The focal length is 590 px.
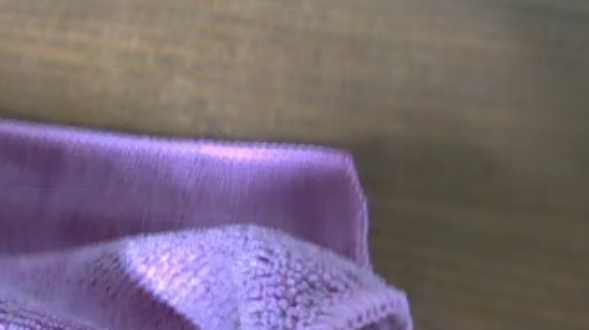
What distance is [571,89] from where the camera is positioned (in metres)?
0.191

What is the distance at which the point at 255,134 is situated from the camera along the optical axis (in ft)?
0.612

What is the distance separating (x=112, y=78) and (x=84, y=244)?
0.184ft

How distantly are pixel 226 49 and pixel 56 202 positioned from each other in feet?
0.241

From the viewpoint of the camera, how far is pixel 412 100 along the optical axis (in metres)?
0.190

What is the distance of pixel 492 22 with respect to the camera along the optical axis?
0.197 metres

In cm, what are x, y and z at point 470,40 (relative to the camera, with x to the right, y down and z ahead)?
(5.8, -4.1, 19.5)

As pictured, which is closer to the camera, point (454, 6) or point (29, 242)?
point (29, 242)

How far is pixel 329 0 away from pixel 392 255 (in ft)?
0.286

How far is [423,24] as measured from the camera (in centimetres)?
19.7

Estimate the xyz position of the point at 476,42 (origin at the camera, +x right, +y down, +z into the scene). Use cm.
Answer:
(5.9, -4.0, 19.5)

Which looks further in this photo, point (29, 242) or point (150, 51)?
point (150, 51)

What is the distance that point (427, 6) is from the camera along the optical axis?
19.9 centimetres

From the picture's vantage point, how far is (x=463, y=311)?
17.3cm

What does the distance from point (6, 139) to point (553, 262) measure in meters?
0.173

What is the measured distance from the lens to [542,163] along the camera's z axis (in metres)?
0.184

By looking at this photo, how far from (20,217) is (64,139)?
1.08 inches

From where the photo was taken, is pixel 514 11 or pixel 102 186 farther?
pixel 514 11

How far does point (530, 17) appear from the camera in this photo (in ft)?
0.649

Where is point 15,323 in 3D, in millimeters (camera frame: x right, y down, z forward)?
(-64, 37, 131)

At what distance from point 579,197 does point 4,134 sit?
0.591ft
